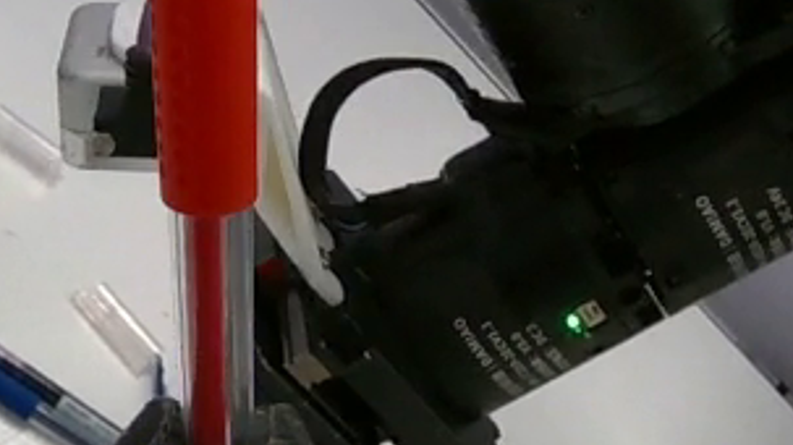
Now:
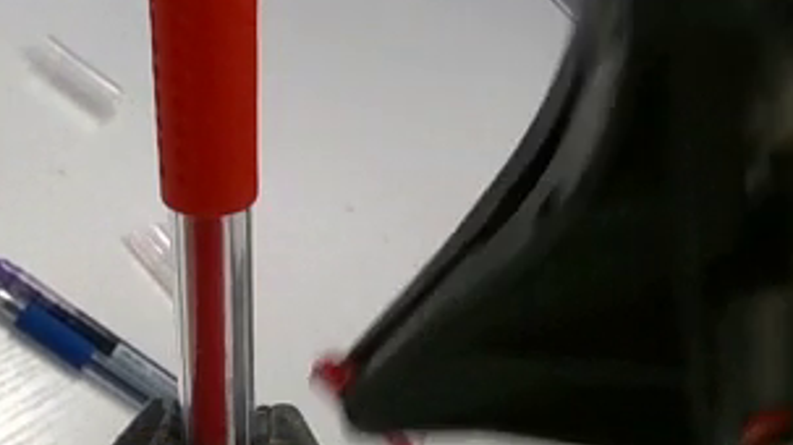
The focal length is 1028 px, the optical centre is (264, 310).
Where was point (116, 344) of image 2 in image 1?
[61, 396]
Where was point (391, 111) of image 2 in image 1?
hidden
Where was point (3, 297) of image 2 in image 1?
out of view
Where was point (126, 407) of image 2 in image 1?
out of view
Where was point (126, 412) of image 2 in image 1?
out of view
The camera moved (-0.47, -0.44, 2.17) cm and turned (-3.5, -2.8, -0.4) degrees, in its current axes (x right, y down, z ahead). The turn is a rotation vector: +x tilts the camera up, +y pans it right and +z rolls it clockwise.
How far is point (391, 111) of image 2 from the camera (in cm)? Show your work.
Same point in image 1: hidden, so can't triangulate
Depth: about 53.9 cm
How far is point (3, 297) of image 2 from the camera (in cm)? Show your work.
Same point in image 1: out of view, so can't triangulate
Depth: about 36.1 cm
